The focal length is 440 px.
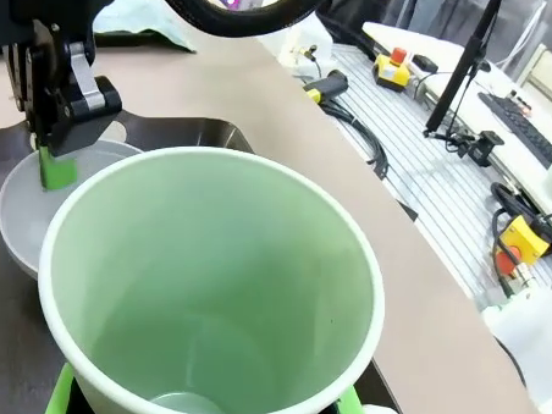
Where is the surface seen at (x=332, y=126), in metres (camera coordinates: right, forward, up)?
(0.069, 0.528, 0.097)

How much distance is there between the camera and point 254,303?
14.9 cm

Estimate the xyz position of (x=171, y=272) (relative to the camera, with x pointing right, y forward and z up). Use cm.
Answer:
(-3.5, 14.4, -2.2)

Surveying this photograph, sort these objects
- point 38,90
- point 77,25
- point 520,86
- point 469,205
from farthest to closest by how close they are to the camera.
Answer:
point 520,86, point 469,205, point 38,90, point 77,25

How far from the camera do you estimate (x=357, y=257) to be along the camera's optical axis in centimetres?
10.9

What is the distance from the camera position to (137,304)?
0.472ft

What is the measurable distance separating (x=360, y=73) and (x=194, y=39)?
0.591 metres

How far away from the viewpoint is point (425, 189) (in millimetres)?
773

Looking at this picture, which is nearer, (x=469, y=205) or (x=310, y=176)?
(x=310, y=176)

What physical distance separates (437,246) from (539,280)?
8.78 inches

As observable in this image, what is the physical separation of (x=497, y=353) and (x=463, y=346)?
1.59 inches

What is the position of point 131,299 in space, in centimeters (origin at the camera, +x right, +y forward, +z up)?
(-4.8, 14.0, -3.1)

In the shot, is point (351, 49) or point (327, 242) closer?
point (327, 242)

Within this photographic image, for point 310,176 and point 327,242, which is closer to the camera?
point 327,242

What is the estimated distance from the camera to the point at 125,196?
0.117 meters

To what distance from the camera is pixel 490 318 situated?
0.549m

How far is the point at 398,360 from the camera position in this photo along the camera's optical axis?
30.9 centimetres

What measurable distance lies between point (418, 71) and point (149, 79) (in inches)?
31.46

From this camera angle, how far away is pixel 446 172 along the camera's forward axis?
0.850 meters

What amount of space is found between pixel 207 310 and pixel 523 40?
3187 millimetres

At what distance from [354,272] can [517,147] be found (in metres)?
1.012

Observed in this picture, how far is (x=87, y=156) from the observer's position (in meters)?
0.288

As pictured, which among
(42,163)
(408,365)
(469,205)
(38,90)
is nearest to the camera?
(38,90)
